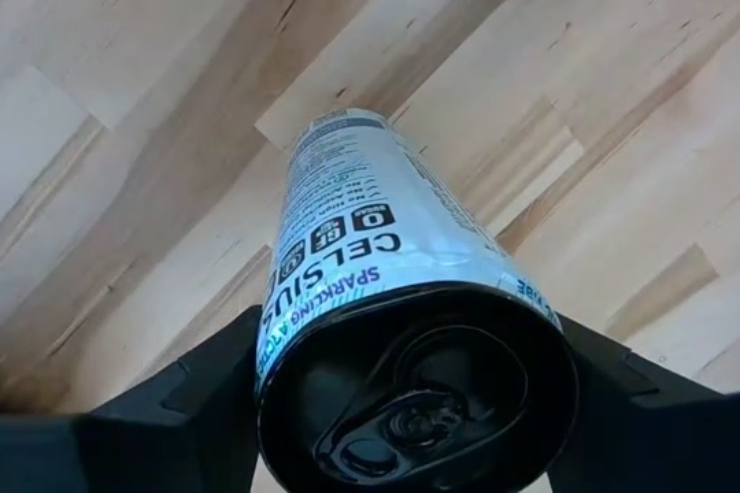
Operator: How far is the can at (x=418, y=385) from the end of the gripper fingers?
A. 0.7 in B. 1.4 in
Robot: B. 1.4 in
